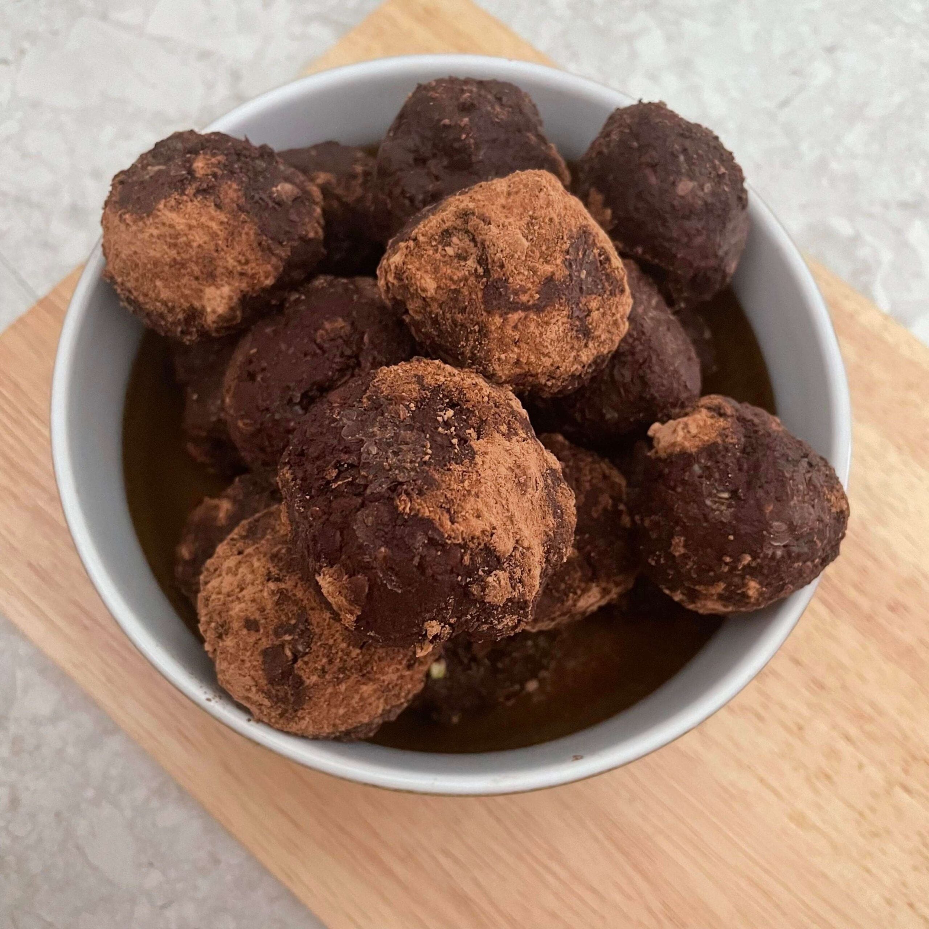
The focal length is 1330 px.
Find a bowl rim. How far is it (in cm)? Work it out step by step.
Position in the image: (373, 767)
Edges: (61, 500), (847, 478)
Apparent size = √((847 - 61)² + (500 - 478)²) = 786 px
True size ≈ 11.8 cm
Depth = focal length × true size / apparent size = 1330 × 11.8 / 786 = 20.0 cm
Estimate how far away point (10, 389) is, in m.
0.24
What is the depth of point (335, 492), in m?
0.18
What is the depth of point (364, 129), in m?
0.23
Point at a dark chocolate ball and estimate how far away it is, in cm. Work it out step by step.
Position in the image: (425, 503)
Edges: (317, 403), (534, 604)
Apparent size = √((534 - 317)² + (604 - 403)²) = 296 px
True size ≈ 4.0 cm
Depth = focal length × true size / apparent size = 1330 × 4.0 / 296 = 18.0 cm
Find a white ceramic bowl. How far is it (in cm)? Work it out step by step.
Position in the image: (179, 651)
Edges: (57, 440), (848, 456)
Apparent size = √((848 - 57)² + (456 - 440)²) = 791 px
True size ≈ 12.6 cm
Depth = focal length × true size / apparent size = 1330 × 12.6 / 791 = 21.2 cm
